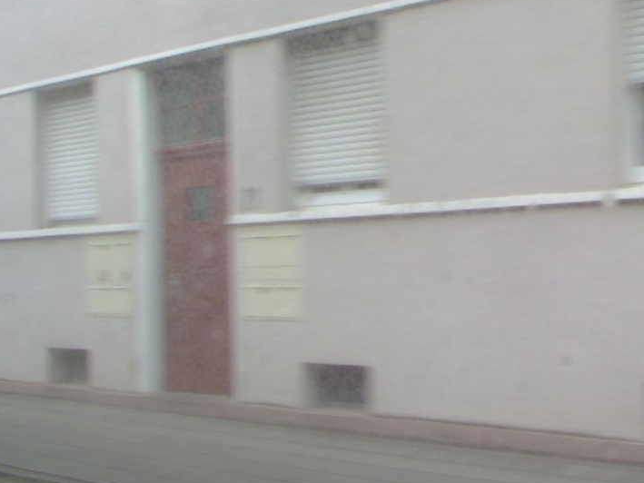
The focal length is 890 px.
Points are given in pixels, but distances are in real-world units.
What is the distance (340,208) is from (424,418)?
6.33 feet

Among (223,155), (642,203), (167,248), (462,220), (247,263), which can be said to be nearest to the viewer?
(642,203)

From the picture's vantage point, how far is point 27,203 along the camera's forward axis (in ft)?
37.0

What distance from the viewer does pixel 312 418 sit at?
791 cm

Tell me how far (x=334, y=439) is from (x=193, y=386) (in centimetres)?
243

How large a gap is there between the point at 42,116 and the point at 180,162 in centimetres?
232

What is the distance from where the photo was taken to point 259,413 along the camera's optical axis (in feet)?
27.5

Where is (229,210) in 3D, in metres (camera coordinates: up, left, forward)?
(0.28, 0.84, 9.07)

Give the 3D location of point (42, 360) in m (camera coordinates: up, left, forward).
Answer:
(-1.31, 3.04, 11.03)

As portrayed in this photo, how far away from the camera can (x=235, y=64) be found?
28.8 ft

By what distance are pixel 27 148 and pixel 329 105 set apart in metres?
4.61

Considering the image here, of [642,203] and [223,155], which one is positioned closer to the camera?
[642,203]

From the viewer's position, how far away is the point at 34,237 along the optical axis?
36.8 ft

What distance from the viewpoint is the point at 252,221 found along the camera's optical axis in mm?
8562

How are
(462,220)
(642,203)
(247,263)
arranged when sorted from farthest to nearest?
(247,263) > (462,220) > (642,203)

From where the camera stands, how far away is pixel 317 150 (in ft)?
27.0

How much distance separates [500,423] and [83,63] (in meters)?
6.30

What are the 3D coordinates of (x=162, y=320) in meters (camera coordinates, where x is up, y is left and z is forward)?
(-0.79, 1.58, 9.85)

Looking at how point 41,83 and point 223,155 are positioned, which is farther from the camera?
point 41,83

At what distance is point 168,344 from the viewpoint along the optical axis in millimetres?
9763

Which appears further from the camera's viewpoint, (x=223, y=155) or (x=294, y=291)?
(x=223, y=155)

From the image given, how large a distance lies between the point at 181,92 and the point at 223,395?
10.5ft

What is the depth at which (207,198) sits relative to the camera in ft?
33.9
